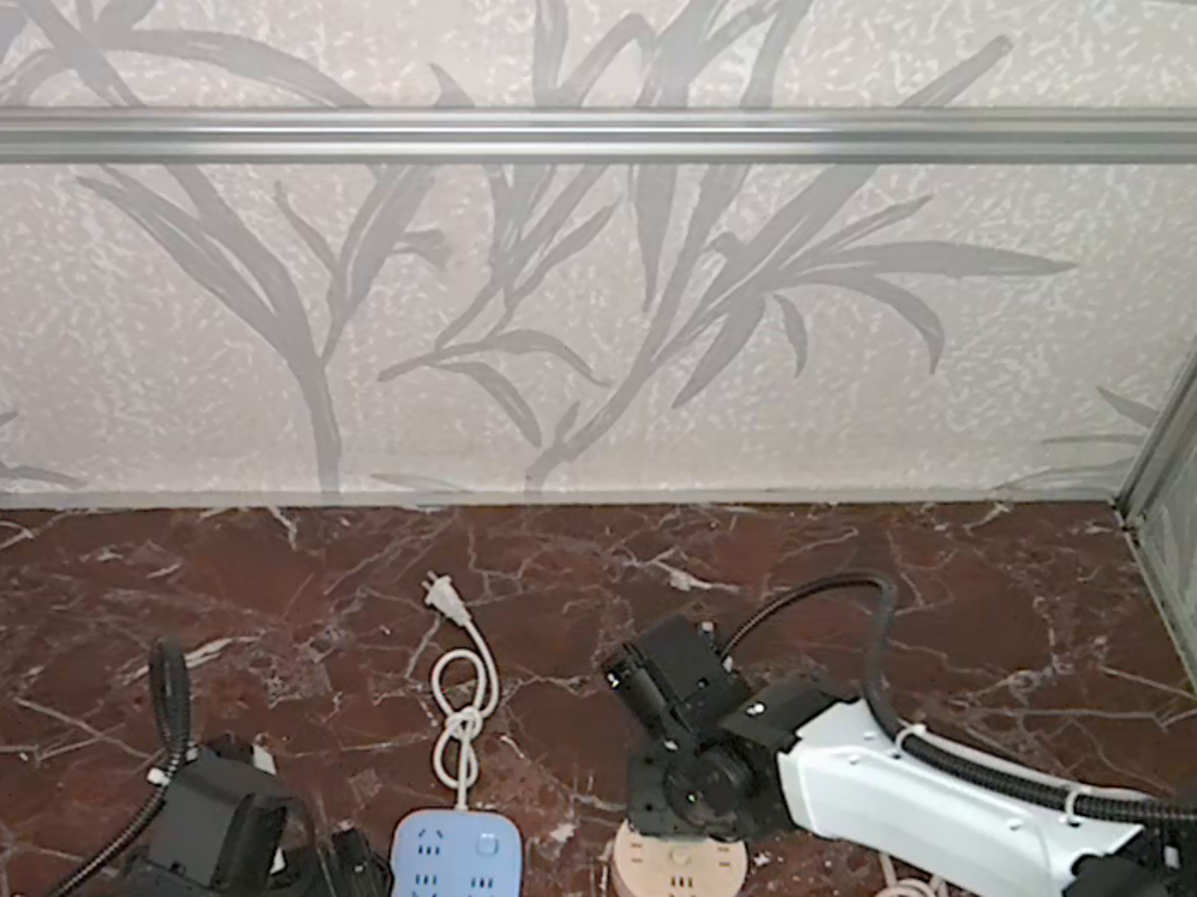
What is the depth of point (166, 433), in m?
1.222
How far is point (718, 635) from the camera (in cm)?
87.0
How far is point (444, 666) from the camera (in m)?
1.109
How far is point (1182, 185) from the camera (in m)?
1.030
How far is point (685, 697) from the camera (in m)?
0.746
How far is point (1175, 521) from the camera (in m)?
1.248
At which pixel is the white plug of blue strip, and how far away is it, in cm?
(440, 593), 114.4 cm
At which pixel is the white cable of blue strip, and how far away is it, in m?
(463, 685), 1.102 m
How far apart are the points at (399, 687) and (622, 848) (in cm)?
25.4
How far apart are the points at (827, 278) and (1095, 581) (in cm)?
39.2
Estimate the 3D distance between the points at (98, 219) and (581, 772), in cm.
60.7
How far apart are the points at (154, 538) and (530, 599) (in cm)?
36.8
